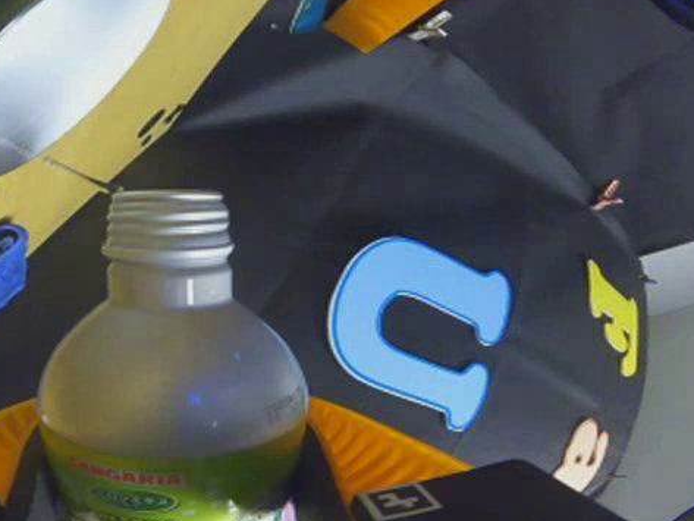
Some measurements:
viewer distance to pixel column 405, row 470:
0.096 m
pixel column 13, row 369 z distance from camera:
0.383 m
pixel column 443, row 259 depth (from camera):
0.637 m
farthest of pixel column 492, row 311 and pixel column 313, row 429:
Pixel column 492, row 311
